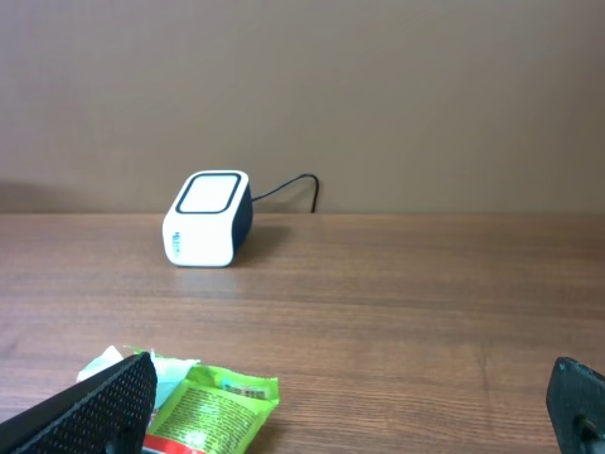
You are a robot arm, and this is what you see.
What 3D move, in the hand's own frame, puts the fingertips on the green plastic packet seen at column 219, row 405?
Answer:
Shift 0.088 m left, 0.148 m down and 0.122 m forward.
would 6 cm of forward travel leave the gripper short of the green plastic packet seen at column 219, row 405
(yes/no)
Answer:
Yes
